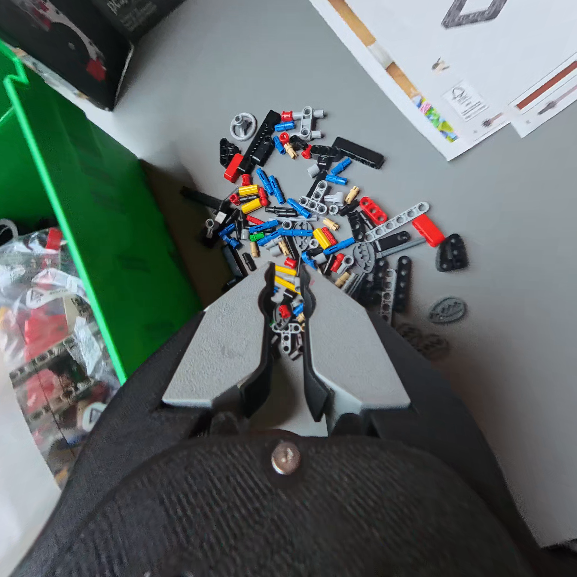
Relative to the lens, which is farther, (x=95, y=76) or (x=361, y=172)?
(x=95, y=76)

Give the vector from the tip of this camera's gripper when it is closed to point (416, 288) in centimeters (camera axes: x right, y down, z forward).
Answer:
(9.0, 1.5, 1.8)

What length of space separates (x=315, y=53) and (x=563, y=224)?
0.701 ft

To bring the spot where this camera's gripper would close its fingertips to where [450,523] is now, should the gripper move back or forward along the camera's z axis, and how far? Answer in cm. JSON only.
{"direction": "back", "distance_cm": 11.1}

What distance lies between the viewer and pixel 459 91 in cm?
16.5

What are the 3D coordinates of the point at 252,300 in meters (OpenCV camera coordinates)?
(-0.015, 0.005, 0.100)

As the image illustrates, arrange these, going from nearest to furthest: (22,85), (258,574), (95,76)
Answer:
1. (258,574)
2. (22,85)
3. (95,76)

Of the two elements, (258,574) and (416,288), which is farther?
(416,288)

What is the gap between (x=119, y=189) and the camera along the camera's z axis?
18.0 centimetres

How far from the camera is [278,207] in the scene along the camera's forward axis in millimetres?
193

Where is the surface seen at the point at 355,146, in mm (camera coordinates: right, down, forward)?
(49, -104, 177)

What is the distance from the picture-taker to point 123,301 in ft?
0.422

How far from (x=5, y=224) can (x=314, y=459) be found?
33.5 centimetres

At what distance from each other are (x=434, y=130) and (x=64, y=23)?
300mm

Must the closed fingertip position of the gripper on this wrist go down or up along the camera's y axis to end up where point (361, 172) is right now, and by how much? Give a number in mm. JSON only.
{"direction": "up", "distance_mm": 72}

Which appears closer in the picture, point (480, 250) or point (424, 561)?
point (424, 561)

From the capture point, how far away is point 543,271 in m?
0.152

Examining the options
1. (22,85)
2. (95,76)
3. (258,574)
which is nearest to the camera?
(258,574)

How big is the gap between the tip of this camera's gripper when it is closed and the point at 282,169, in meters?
0.094

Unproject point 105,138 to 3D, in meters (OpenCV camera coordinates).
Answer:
(-0.148, -0.121, 0.195)

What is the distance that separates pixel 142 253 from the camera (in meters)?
0.167

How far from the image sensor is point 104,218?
0.486 feet

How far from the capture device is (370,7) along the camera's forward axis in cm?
18.1

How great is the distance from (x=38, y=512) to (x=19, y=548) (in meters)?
0.013

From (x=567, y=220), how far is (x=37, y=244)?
394 millimetres

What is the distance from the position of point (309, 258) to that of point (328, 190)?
55 mm

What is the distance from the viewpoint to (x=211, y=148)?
0.215 metres
